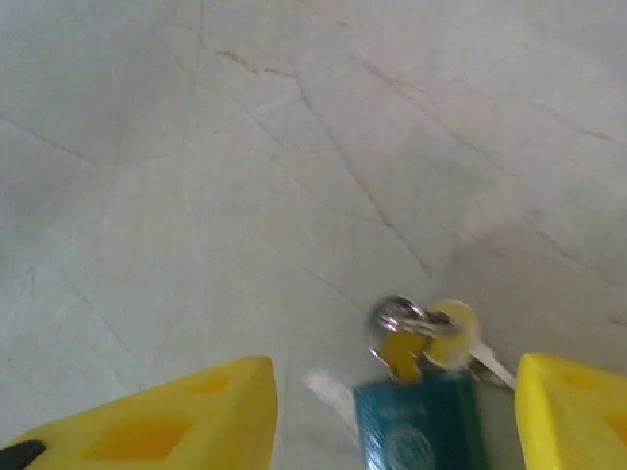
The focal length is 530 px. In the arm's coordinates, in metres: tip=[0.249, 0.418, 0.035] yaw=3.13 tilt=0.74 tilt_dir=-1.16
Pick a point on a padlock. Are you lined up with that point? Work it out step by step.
Padlock: pixel (419, 445)
Spot straight below the gripper: (414, 373)
Offset right in the picture: about 0.001 m
Offset up in the picture: about -0.012 m
Picture right, in the arm's axes = (cos(yaw), sin(yaw)) = (cos(3.13), sin(3.13)) = (-1.000, 0.012)
Picture up, in the arm's axes = (-sin(yaw), cos(yaw)) = (-0.012, -1.000)
Move = offset right * picture right + offset up * picture up = 0.001 * (-1.000, 0.012) + (-0.012) * (-0.012, -1.000) = (-0.001, 0.012) m
Target = tip + move = (0.249, 0.418) + (-0.001, 0.012) = (0.248, 0.430) m
Length of the move = sqrt((-0.001)^2 + 0.012^2) = 0.012 m
Lined up (within 0.02 m)? 0.012 < 0.02, so yes
